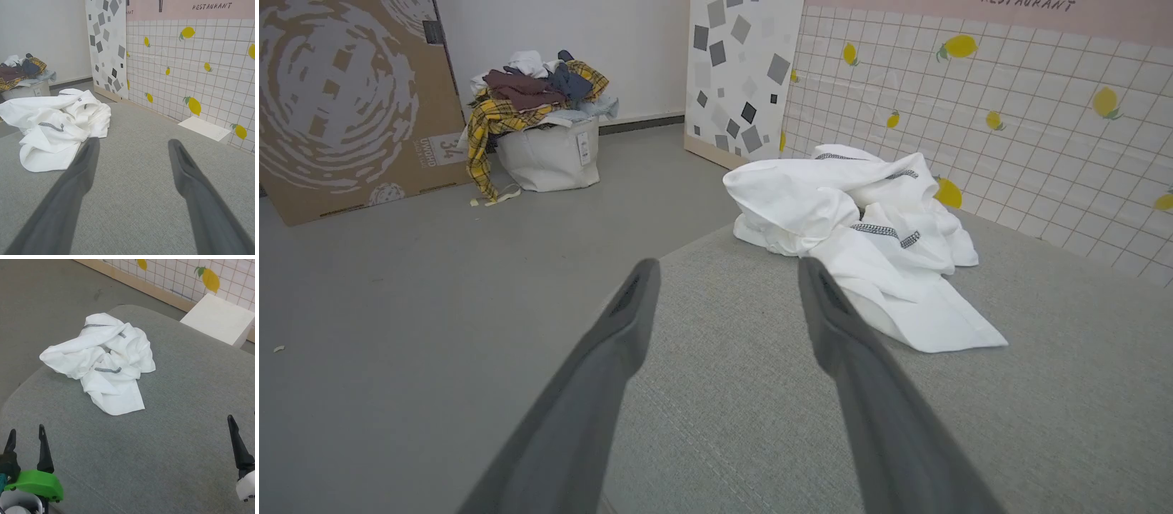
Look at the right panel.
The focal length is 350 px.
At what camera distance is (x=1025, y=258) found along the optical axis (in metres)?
0.391

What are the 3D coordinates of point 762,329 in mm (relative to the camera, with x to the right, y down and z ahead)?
(42, 72, 294)

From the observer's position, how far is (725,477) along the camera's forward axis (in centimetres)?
20.4

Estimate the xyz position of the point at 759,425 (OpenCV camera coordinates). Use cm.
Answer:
(3.0, 12.0, 22.8)

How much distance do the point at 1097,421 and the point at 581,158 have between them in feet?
4.410

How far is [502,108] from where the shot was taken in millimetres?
1041

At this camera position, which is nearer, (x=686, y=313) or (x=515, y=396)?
(x=686, y=313)

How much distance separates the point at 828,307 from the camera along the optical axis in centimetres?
8.9

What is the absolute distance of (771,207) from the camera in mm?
333

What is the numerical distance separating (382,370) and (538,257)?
1.395 feet

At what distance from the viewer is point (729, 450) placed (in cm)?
21.6

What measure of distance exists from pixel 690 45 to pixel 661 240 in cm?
88.0

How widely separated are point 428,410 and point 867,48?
1.318m

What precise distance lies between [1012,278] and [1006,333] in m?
0.102

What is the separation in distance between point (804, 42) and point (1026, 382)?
1.130m

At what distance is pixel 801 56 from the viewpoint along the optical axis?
111.7 centimetres

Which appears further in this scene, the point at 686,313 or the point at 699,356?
the point at 686,313

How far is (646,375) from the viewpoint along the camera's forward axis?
10.33 inches

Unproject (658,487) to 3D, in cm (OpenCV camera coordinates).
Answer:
(-3.2, 13.9, 19.7)

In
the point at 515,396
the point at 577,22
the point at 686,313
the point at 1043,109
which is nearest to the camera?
the point at 686,313

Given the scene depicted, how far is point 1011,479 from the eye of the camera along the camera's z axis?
0.641 ft

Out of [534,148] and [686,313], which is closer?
[686,313]

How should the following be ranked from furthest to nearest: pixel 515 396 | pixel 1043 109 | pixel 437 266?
pixel 437 266 → pixel 1043 109 → pixel 515 396
